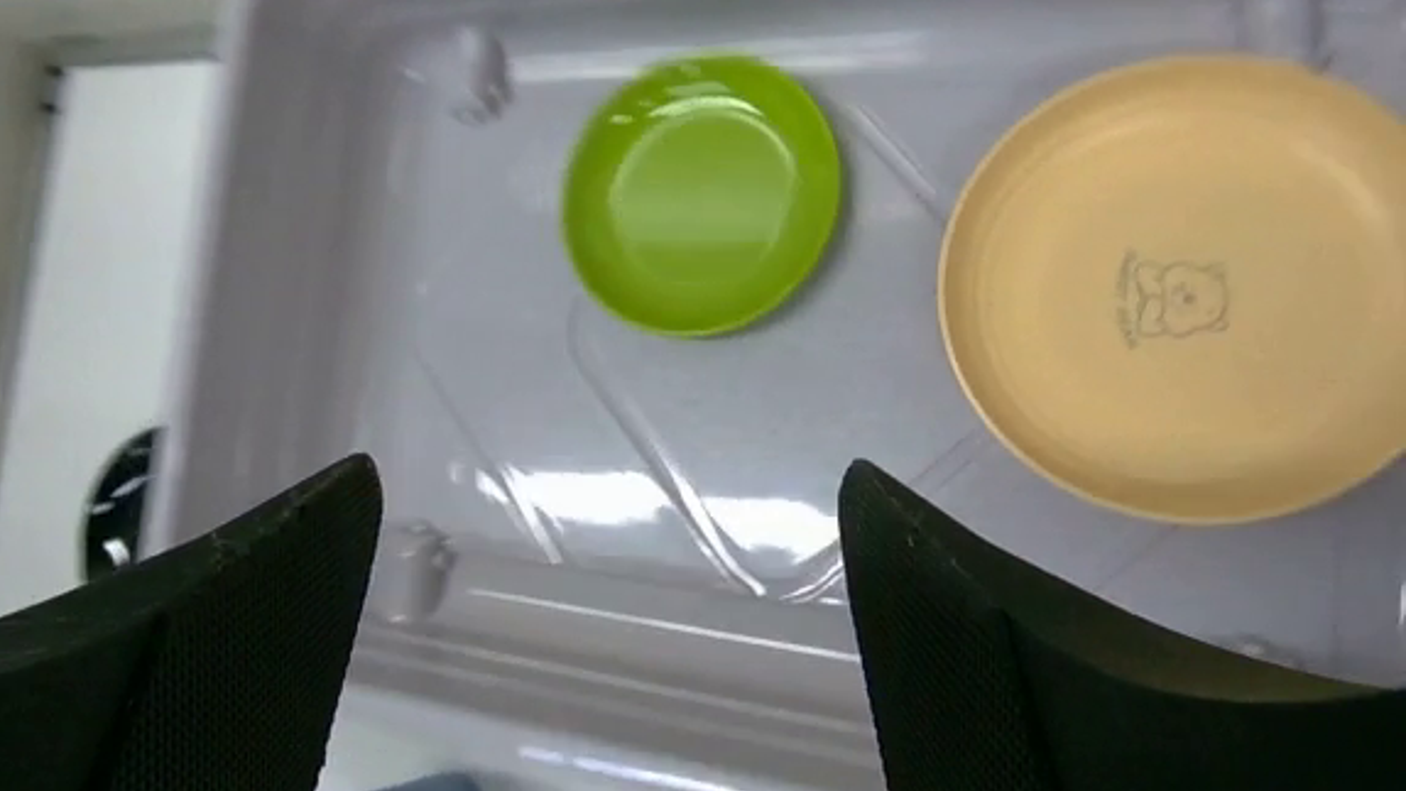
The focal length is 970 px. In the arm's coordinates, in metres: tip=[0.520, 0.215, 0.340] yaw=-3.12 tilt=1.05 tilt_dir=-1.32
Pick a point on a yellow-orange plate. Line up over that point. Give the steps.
Yellow-orange plate: pixel (1174, 263)
Going straight down, the gripper lands at: (899, 483)
Gap right in the image: about 0.122 m
Gap up in the image: about 0.095 m
Image right, in the arm's axes = (cos(yaw), sin(yaw)) = (cos(-3.12), sin(-3.12)) = (-1.000, -0.022)
Image up, in the arm's axes = (-sin(yaw), cos(yaw)) = (0.022, -1.000)
Move = gap right * image right + gap up * image up = 0.122 * (-1.000, -0.022) + 0.095 * (0.022, -1.000) = (-0.120, -0.098) m
Target = tip + move = (0.520, 0.215) + (-0.120, -0.098) = (0.400, 0.117) m
Length of the move = sqrt((-0.120)^2 + (-0.098)^2) = 0.155 m
Already lined up (within 0.02 m)? 0.155 >= 0.02, so no
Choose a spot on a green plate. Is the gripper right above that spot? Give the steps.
Green plate: pixel (701, 202)
Going straight down, the gripper lands at: (899, 483)
Gap right in the image: about -0.097 m
Gap up in the image: about 0.146 m
Image right, in the arm's axes = (cos(yaw), sin(yaw)) = (cos(-3.12), sin(-3.12)) = (-1.000, -0.022)
Image up, in the arm's axes = (-sin(yaw), cos(yaw)) = (0.022, -1.000)
Move = gap right * image right + gap up * image up = -0.097 * (-1.000, -0.022) + 0.146 * (0.022, -1.000) = (0.100, -0.144) m
Target = tip + move = (0.520, 0.215) + (0.100, -0.144) = (0.620, 0.071) m
Length of the move = sqrt(0.100^2 + (-0.144)^2) = 0.175 m
Lined up (within 0.02 m)? 0.175 >= 0.02, so no
